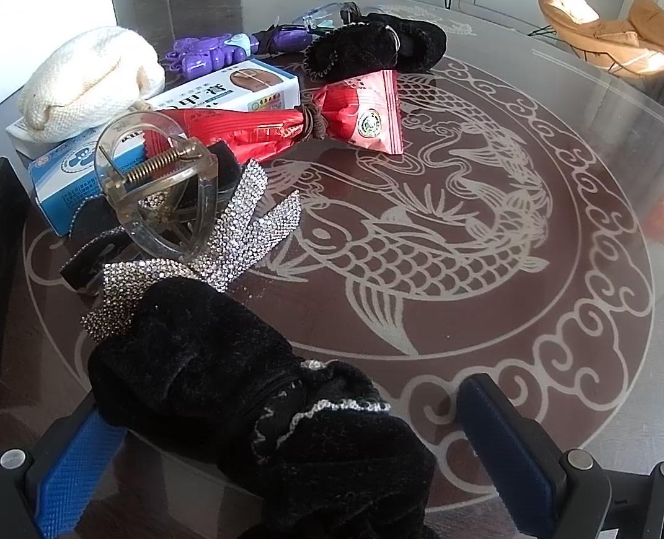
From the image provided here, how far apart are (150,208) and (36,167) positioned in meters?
0.10

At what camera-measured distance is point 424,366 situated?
123mm

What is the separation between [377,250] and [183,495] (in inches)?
4.41

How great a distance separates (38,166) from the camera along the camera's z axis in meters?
0.14

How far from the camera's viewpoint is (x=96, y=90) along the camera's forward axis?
0.12m

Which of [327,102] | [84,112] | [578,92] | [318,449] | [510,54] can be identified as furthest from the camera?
[510,54]

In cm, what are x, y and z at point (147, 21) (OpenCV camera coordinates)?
(-20.0, -28.1, 32.5)

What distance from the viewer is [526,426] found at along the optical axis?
0.267 ft

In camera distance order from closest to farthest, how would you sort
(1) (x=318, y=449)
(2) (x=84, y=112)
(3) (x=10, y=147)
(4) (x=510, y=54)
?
(1) (x=318, y=449), (2) (x=84, y=112), (3) (x=10, y=147), (4) (x=510, y=54)

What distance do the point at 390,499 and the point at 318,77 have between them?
23.9 centimetres

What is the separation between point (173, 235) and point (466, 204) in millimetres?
129

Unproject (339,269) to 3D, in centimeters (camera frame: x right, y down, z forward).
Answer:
(0.3, 0.0, 14.3)

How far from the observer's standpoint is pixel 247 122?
0.15m

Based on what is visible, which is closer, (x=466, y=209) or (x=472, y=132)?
(x=466, y=209)

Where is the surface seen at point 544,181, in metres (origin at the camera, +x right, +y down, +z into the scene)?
(0.122, -0.049, 0.189)

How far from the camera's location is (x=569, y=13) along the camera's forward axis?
1.35 m

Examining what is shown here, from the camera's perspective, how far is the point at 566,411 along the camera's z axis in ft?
0.38

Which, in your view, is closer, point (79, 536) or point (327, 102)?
point (79, 536)

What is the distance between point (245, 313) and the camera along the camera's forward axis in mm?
91

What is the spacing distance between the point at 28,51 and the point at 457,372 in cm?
41.3

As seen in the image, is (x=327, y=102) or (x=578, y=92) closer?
(x=327, y=102)

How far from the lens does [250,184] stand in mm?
119

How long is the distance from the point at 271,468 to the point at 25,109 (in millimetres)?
163
